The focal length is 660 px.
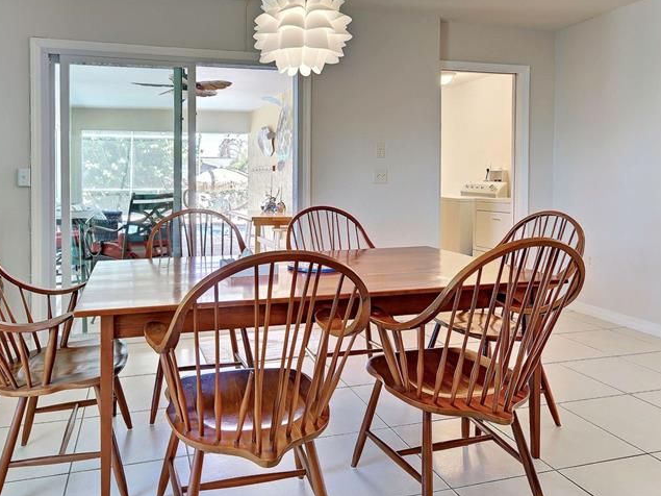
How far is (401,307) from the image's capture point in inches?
87.7

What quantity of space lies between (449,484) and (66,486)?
134 centimetres

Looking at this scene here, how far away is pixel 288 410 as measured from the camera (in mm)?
1799

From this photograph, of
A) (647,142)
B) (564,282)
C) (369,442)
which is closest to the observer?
(564,282)

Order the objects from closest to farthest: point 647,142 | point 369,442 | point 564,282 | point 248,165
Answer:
point 564,282, point 369,442, point 647,142, point 248,165

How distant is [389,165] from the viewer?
4.97 metres

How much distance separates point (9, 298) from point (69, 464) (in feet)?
7.04

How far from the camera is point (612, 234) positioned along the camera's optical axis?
4.83m

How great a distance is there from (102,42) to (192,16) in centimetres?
60

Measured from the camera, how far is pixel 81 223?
15.3 feet

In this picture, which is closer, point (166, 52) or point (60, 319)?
point (60, 319)

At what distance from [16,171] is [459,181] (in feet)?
18.1

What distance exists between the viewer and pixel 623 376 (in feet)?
11.4

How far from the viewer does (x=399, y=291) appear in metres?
2.18

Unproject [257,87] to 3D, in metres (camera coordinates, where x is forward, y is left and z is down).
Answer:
(5.23, 0.56, -1.26)

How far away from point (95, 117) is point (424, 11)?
7.97ft

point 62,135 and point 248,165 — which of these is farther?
point 248,165

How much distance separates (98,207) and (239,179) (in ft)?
3.84

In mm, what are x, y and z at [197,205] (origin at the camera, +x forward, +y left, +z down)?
(4785, 929, -299)

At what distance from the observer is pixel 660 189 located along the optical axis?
433cm

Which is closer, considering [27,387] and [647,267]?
[27,387]

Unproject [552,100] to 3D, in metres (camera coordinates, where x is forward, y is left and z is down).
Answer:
(5.43, -1.88, -1.25)

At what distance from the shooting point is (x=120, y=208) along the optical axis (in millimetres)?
4702
